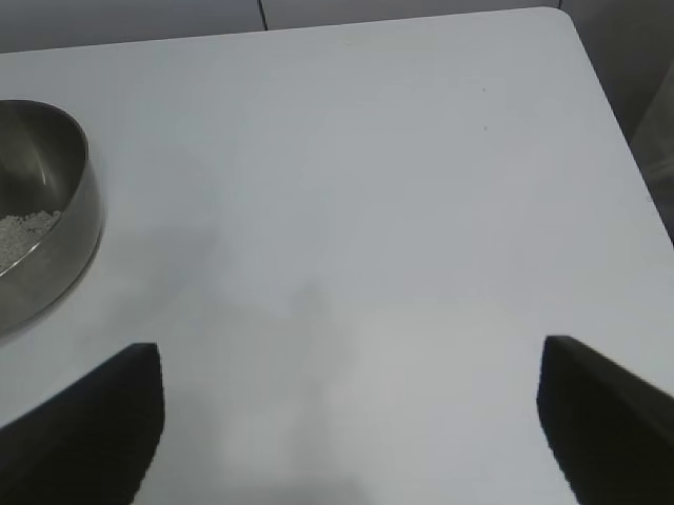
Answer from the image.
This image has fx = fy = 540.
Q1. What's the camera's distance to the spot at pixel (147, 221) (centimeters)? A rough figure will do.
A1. Approximately 46 cm.

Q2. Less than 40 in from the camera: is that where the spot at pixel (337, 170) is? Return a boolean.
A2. true

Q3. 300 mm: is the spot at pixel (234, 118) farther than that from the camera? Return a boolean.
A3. true

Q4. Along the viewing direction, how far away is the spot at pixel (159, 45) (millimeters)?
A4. Around 619 mm.

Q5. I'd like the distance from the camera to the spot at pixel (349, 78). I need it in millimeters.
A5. About 563 mm.

